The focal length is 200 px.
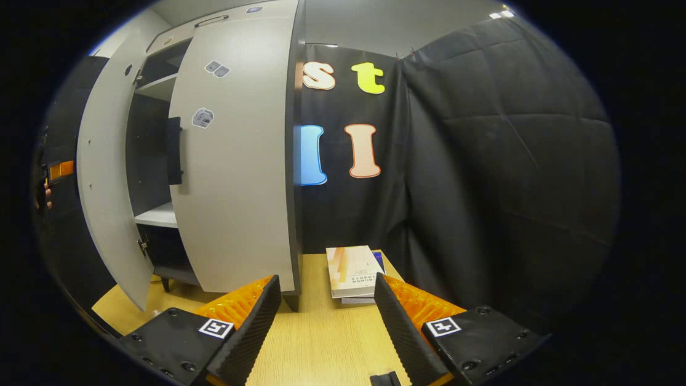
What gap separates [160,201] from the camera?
0.459 meters

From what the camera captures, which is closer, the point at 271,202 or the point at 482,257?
the point at 271,202

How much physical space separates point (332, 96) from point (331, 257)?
86.5 centimetres

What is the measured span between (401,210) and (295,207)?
0.775 meters

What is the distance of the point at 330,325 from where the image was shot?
44.2 centimetres

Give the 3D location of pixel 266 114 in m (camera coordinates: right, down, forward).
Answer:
(-0.144, -0.171, 0.327)

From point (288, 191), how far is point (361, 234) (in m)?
0.732

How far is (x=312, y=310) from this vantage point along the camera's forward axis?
19.77 inches

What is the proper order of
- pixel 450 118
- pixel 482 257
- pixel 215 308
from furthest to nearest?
pixel 450 118 → pixel 482 257 → pixel 215 308

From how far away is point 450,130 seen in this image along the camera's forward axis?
2.495 feet

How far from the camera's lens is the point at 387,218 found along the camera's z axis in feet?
3.501

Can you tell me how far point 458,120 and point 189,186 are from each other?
977 mm

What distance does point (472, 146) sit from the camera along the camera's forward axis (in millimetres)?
659

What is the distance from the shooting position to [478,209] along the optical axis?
669 millimetres

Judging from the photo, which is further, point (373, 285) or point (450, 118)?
point (450, 118)

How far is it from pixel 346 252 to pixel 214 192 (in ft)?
1.742

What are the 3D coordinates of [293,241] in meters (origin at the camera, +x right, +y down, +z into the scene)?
(-0.108, 0.122, 0.408)

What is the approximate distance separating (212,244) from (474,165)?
3.041 feet

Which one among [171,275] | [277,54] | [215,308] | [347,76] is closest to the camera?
[215,308]

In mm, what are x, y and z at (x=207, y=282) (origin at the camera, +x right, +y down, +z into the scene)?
(-349, 270, 370)

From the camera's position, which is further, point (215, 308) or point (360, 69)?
point (360, 69)

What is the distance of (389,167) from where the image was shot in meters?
1.049

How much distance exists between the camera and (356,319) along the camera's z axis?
0.470 metres
